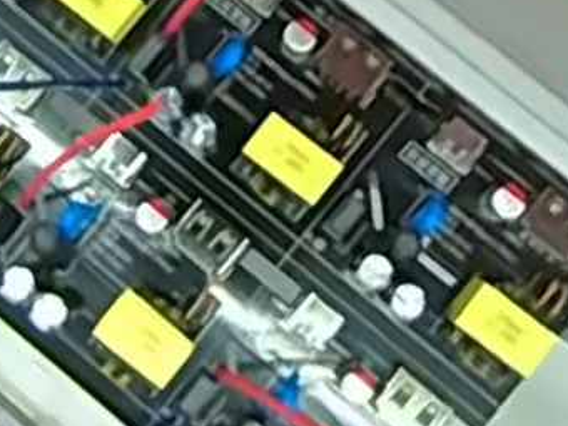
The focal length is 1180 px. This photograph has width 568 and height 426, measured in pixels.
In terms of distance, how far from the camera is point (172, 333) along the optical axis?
231 millimetres

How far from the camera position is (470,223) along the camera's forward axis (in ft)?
0.807

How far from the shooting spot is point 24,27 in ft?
0.802

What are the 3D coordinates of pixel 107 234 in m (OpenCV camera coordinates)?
(-0.037, 0.005, 0.243)

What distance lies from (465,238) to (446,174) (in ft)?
0.044

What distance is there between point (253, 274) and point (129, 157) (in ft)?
0.115

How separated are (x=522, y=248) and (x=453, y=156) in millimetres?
23

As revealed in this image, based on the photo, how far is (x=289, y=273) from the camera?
0.800 ft

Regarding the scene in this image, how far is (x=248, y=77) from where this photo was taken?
245 mm

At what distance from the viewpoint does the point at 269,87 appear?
0.244m

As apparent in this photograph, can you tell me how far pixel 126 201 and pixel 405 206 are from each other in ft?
0.189

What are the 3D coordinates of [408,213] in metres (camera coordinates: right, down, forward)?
(0.025, 0.000, 0.245)

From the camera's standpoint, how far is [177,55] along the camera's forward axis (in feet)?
0.797

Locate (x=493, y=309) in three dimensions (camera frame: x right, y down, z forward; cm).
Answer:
(4.0, 1.8, 23.1)

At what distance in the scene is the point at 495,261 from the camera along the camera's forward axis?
0.245 m

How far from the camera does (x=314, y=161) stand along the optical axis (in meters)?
0.232

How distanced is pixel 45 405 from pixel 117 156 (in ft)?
0.172

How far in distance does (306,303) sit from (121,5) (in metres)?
0.071
